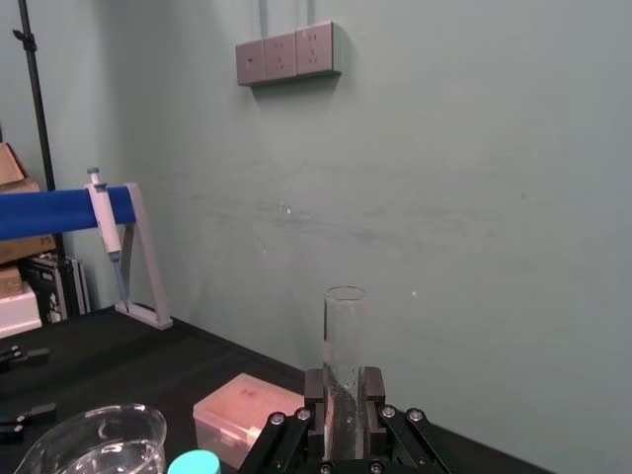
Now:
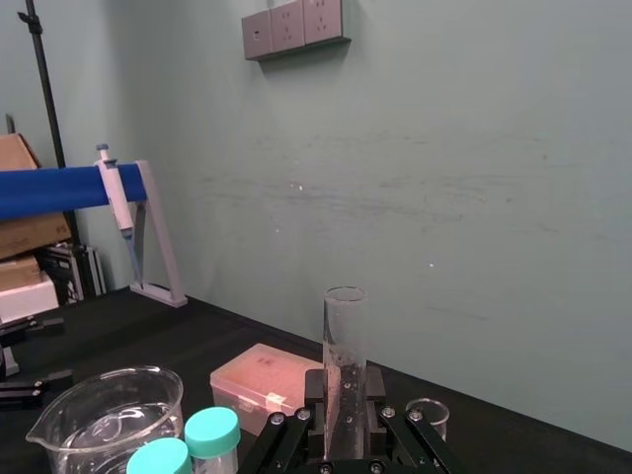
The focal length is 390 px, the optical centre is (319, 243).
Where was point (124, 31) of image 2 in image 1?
[119, 49]
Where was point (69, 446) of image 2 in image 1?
out of view
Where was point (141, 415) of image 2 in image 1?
[125, 451]
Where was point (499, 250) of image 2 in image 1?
[479, 281]
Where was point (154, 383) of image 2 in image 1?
[138, 419]
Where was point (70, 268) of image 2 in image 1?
[53, 280]
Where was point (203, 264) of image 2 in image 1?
[190, 281]
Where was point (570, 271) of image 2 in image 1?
[546, 303]
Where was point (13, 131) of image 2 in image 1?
[1, 141]
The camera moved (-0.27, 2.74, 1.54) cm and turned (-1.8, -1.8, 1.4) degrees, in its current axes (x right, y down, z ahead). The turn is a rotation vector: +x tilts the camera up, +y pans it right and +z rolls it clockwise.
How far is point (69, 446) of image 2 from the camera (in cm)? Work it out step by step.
Same point in image 1: out of view, so can't triangulate
Estimated depth ≈ 26.8 cm
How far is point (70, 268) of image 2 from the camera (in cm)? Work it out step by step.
Same point in image 1: (53, 280)
Lens distortion: small
Corrected for the turn = (53, 280) rotated by (1.8, 1.8, -1.4) degrees = (72, 273)
Parallax in y = 273 − 268 = 5 px, too small to triangulate
Estimated depth ≈ 153.8 cm
